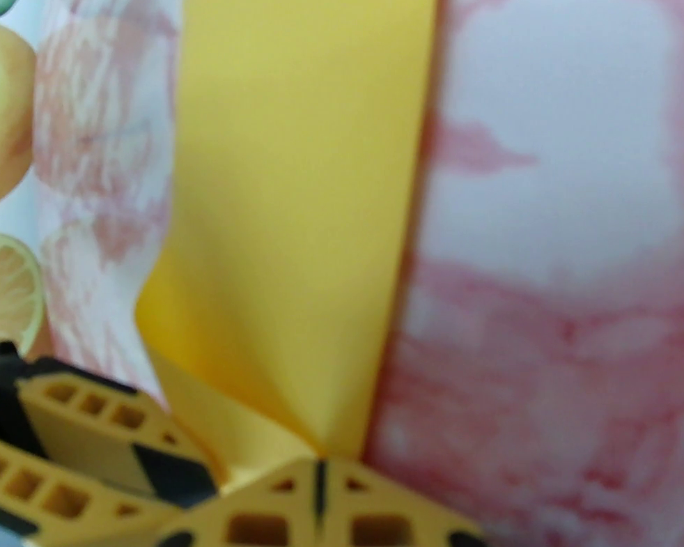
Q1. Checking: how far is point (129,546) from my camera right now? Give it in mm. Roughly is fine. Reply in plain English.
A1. Maybe 78 mm.

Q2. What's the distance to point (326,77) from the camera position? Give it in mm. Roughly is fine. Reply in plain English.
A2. Its depth is about 80 mm.

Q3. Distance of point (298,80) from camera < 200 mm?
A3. Yes

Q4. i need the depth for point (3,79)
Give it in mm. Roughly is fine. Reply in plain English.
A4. That's 457 mm.

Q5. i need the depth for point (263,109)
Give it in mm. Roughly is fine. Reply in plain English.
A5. It's 94 mm away.

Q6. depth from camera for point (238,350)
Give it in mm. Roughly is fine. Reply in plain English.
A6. Approximately 116 mm.

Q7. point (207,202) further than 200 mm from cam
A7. No

